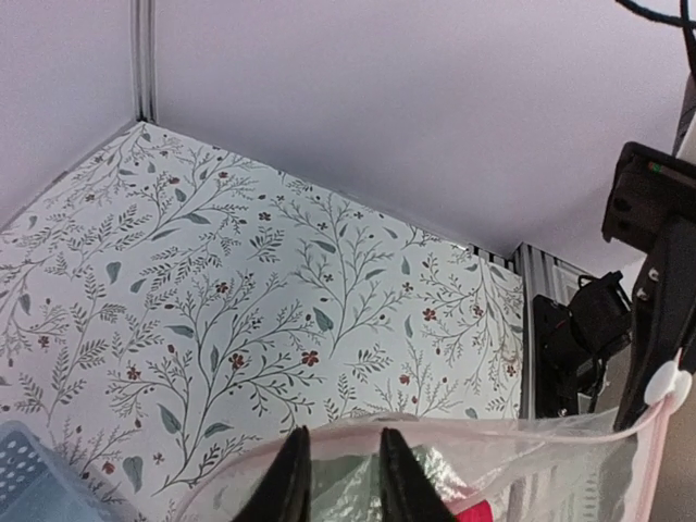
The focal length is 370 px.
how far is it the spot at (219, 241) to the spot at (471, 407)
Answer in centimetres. Approximately 35.6 cm.
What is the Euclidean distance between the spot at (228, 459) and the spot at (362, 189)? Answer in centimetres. Approximately 45.7 cm.
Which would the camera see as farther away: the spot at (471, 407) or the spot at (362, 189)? The spot at (362, 189).
